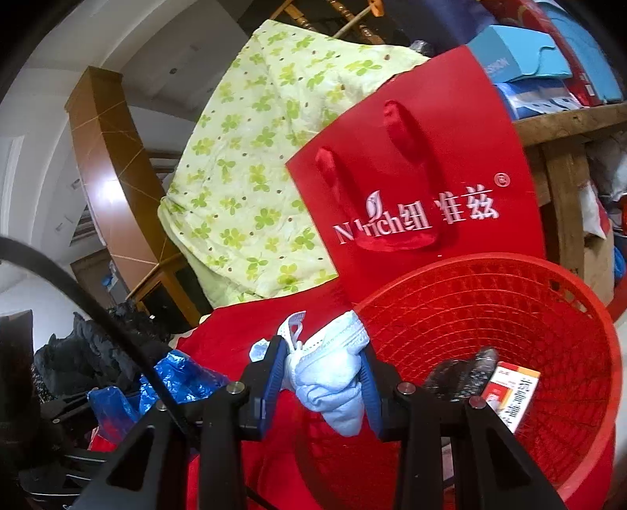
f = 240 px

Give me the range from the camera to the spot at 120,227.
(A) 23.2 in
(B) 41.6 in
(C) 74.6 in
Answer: (B)
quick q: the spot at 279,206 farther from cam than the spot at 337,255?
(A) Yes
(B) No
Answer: (A)
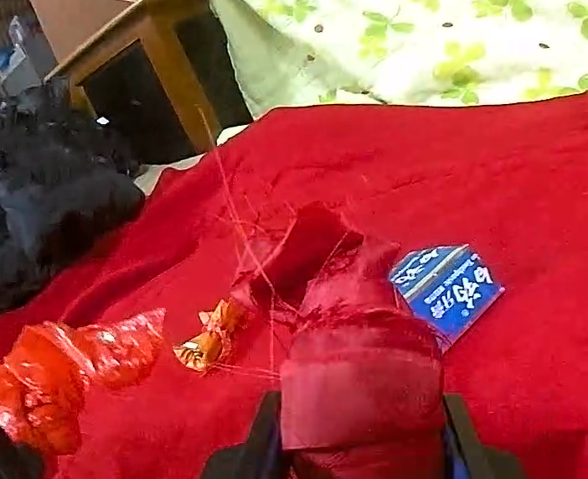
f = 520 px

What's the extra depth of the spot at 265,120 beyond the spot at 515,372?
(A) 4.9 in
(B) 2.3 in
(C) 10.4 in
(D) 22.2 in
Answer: (D)
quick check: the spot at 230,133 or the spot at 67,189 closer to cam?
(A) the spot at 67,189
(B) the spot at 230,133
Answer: (A)
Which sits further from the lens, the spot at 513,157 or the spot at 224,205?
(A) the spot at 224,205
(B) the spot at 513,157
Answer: (A)
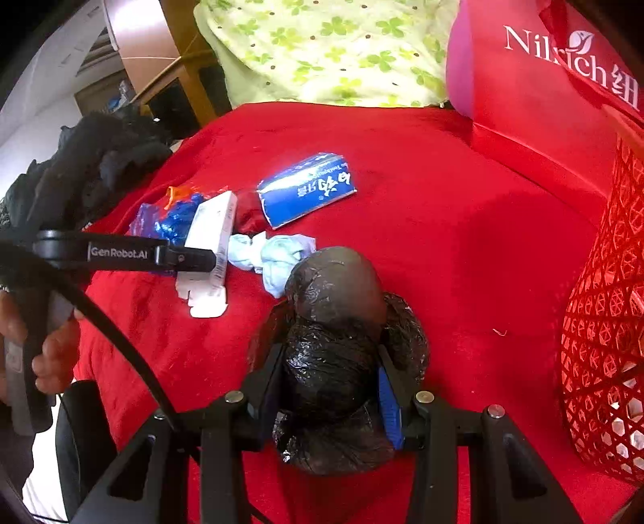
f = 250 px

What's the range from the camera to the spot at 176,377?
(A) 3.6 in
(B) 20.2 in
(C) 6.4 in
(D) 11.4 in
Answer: (C)
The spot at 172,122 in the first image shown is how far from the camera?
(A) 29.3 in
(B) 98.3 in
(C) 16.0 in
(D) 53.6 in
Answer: (B)
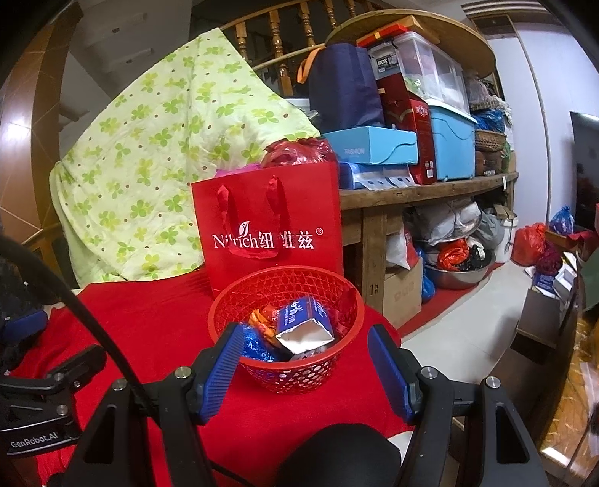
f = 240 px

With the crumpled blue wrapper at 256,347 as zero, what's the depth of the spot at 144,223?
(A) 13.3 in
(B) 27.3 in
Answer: (B)
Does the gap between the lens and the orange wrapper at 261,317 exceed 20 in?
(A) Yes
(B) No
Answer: (B)
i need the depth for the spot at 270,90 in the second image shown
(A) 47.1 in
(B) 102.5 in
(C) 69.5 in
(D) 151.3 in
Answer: (A)
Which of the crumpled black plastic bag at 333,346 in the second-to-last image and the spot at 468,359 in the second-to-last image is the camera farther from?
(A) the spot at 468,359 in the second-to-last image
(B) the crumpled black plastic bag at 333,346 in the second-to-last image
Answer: (A)
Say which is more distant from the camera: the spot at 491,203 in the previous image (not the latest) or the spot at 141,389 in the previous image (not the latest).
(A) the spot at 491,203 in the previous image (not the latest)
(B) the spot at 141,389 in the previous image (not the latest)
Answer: (A)
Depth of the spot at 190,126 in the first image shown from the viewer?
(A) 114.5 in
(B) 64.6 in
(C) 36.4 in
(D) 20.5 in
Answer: (A)
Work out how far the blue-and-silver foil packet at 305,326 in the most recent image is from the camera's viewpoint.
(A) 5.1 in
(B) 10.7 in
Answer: (B)
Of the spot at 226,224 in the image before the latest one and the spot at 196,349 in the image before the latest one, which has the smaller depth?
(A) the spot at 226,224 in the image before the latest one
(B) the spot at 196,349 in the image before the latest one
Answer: (B)
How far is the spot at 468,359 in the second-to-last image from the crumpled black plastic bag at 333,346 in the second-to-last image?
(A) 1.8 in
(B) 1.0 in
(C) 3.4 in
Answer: (C)
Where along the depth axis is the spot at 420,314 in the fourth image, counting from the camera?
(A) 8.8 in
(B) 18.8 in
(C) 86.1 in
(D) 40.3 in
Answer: (D)
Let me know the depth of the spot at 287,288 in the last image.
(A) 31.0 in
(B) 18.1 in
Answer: (B)
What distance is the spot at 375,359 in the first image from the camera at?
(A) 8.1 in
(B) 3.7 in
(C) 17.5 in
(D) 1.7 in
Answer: (B)
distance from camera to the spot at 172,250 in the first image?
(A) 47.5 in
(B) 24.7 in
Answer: (A)
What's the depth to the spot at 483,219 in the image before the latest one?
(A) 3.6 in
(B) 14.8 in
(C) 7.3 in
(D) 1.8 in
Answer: (C)
